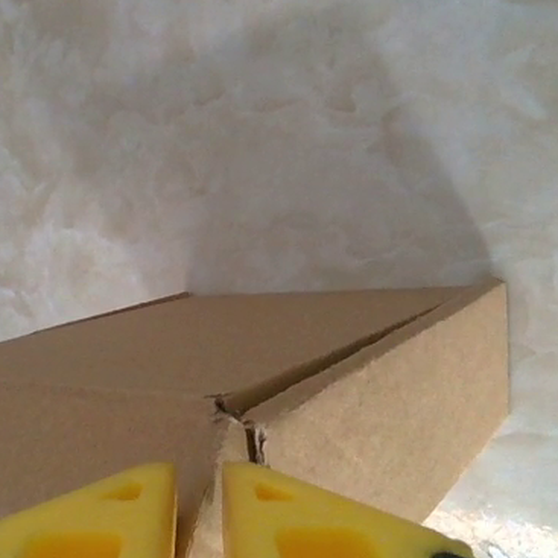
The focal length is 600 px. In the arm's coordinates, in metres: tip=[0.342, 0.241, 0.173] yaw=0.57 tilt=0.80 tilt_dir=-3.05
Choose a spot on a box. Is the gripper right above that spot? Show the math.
Box: at (365, 394)
Where the gripper would land: (316, 428)
Error right in the image ≈ 0.001 m
Error up in the image ≈ 0.002 m
Image right, in the arm's axes = (cos(yaw), sin(yaw)) = (cos(0.57), sin(0.57)) = (0.842, 0.540)
Image up, in the arm's axes = (-sin(yaw), cos(yaw)) = (-0.540, 0.842)
Move = error right × image right + error up × image up = 0.001 × (0.842, 0.540) + 0.002 × (-0.540, 0.842) = (0.000, 0.002) m
New position = tip + move = (0.342, 0.241) + (0.000, 0.002) = (0.342, 0.243) m
Distance to move = √(0.000² + 0.002²) = 0.002 m
Lined up (within 0.02 m)? 0.002 < 0.02, so yes
